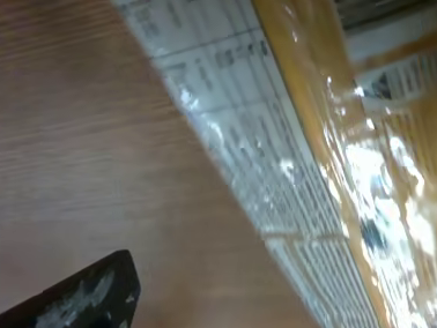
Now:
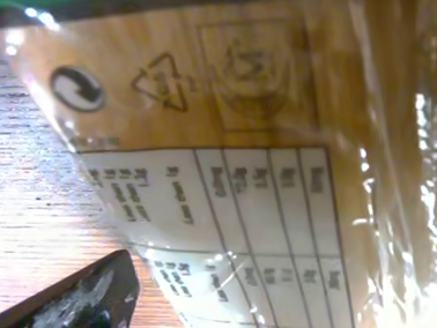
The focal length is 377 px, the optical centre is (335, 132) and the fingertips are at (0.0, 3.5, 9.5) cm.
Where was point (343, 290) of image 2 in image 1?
[271, 55]
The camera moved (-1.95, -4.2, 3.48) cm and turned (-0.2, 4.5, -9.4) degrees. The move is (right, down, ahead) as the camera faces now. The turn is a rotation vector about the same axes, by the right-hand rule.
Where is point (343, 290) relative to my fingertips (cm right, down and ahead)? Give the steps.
Match in image 1: (271, 55)
Lens distortion: small
With the camera's turn undone = (271, 55) rotated by (0.2, -4.5, 9.4) degrees = (254, 40)
Disparity in y = 40 − 290 = -250 px
Pixels from centre = 40 − 132 = -92 px
Depth = (focal length × move down − pixels from centre × move ahead) / disparity = (377 × (-4.2) − (-92) × 3.48) / (-250) = (-1583.4 − (-320.16)) / (-250) = -1263.24 / (-250) = 5.1 cm
Right of the camera = (x − centre x) × depth / focal length = (343 − 335) × 5.1 / 377 = 0.1 cm
Down from the camera = (y − centre y) × depth / focal length = (290 − 132) × 5.1 / 377 = 2.1 cm
Offset = (right, down, depth) − fingertips = (0.1, 2.1, 5.1) − (0.0, 3.5, 9.5) = (0.1, -1.4, -4.4) cm
Is that point where the fingertips would close? no
